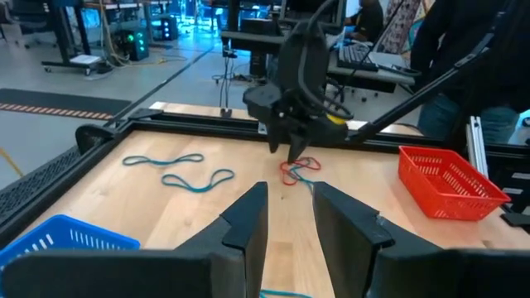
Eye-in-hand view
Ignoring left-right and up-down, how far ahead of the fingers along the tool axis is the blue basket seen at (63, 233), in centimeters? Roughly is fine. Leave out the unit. 15
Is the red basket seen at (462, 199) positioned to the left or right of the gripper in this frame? right
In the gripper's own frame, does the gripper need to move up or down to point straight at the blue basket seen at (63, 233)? down
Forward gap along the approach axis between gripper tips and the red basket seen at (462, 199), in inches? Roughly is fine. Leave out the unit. 10
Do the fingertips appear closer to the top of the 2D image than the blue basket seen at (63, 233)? yes
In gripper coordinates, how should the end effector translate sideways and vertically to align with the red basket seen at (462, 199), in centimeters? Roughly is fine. 28 to the right / 14 down
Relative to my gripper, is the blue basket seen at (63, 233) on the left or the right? left
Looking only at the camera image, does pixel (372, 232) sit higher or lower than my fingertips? lower
